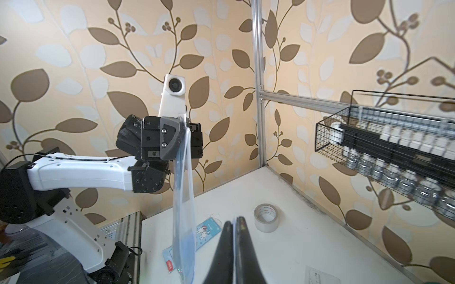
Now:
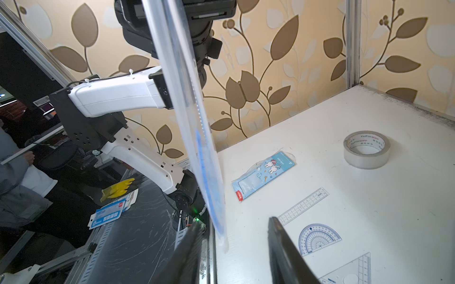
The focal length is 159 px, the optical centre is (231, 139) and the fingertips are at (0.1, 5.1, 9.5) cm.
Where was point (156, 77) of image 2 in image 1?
[134, 171]
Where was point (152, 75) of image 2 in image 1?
[131, 169]
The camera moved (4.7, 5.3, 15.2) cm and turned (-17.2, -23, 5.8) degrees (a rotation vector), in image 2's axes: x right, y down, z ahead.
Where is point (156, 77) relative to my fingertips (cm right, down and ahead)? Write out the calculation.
In image 1: (134, 171)
Lens distortion: small, but non-square pixels can throw off triangulation
Depth by eye ≈ 26.3 cm
Right of the camera ≈ -12.3 cm
Down from the camera ≈ -9.4 cm
Offset = (right, down, depth) − fingertips = (-12.3, -9.4, 26.3) − (0.1, 5.1, 9.5) = (-12.4, -14.5, 16.8) cm
Would the fingertips close on that exact spot? no
